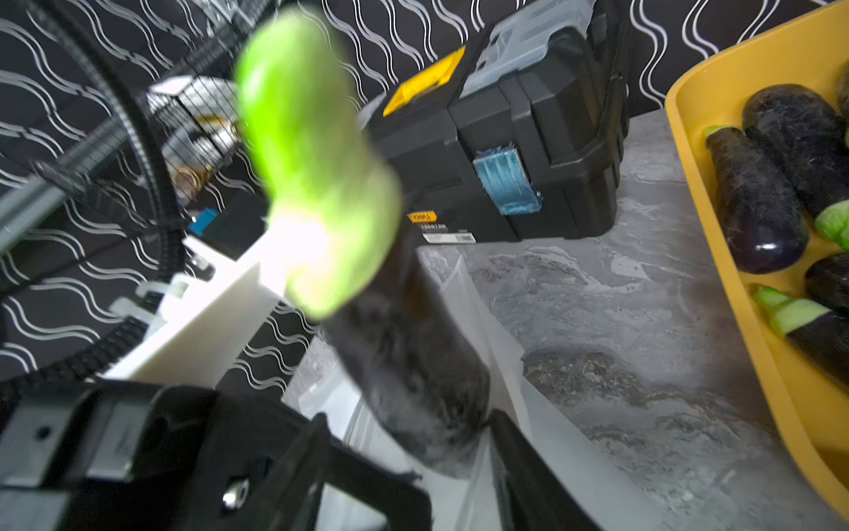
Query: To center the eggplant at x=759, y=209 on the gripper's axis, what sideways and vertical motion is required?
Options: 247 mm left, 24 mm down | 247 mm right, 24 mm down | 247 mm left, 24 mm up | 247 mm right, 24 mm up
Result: 247 mm right, 24 mm up
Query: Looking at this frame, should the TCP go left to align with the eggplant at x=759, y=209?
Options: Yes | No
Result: No
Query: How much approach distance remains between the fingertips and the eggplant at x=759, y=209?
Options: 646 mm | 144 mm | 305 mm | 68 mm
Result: 144 mm
